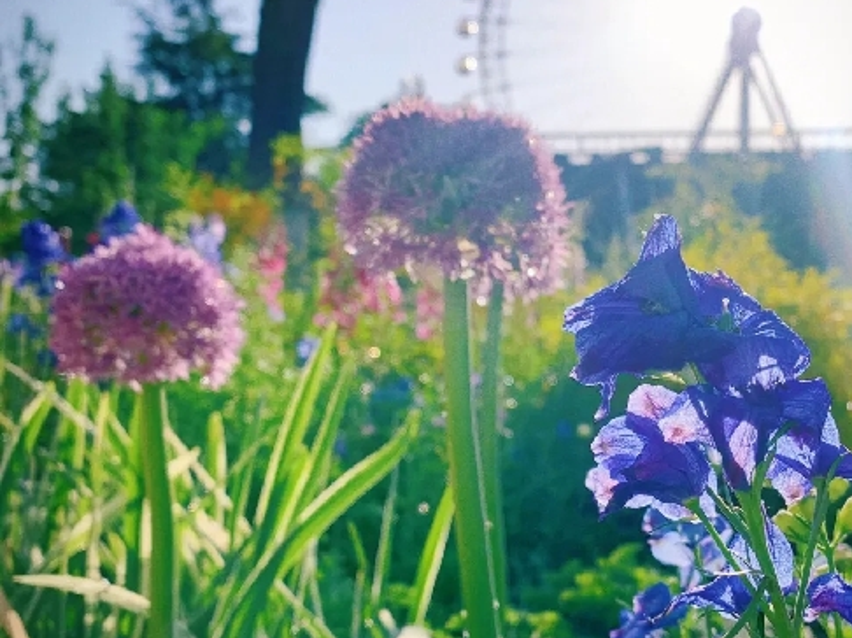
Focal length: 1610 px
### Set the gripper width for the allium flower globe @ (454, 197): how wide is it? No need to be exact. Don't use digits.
Ten centimetres.

